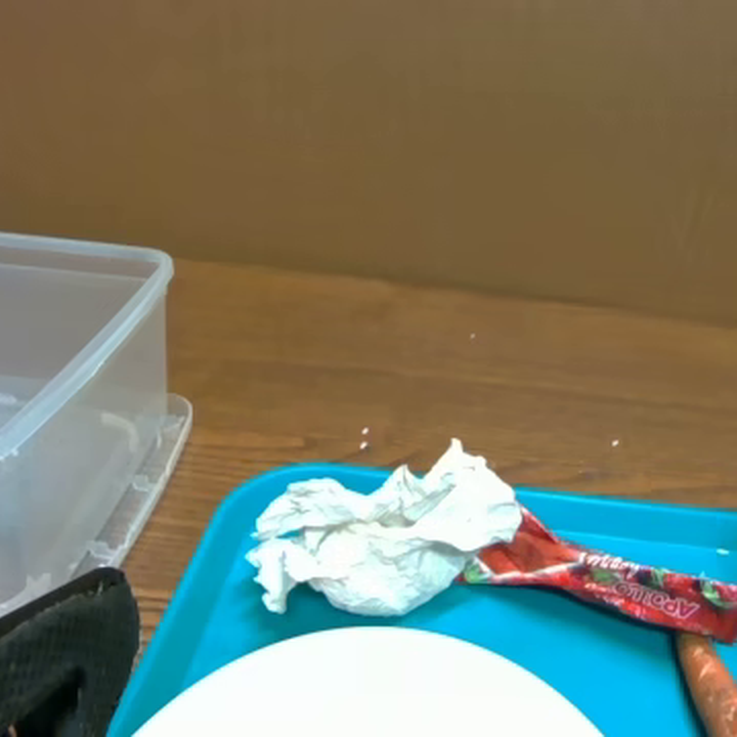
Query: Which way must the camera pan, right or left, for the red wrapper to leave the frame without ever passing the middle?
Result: left
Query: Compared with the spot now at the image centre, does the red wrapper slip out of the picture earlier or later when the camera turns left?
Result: earlier
